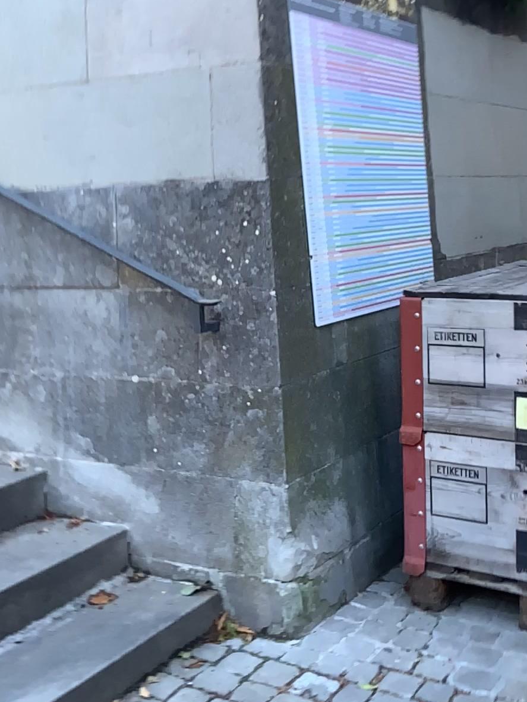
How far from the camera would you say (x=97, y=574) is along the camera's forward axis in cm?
280

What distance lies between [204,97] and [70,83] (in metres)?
0.50

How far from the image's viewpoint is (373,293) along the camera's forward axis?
3.03m

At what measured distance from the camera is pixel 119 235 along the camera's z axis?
286cm

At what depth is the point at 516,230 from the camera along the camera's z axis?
4.36 meters

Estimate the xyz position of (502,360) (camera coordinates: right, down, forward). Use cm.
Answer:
(66, 2, 263)

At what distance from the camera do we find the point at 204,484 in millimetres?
2804

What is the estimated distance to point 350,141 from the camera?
2.98m

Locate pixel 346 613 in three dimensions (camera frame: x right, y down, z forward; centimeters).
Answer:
(24, 76, 283)

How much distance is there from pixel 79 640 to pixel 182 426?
0.65 m

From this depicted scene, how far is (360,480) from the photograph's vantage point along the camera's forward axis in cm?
294

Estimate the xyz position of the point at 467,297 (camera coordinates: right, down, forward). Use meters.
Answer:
(0.58, -0.15, 2.71)

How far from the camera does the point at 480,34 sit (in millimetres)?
3990

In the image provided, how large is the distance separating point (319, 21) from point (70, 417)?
1.45m

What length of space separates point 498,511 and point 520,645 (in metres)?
0.35

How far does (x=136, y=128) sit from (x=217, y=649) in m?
1.49

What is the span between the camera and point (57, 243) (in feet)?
9.77
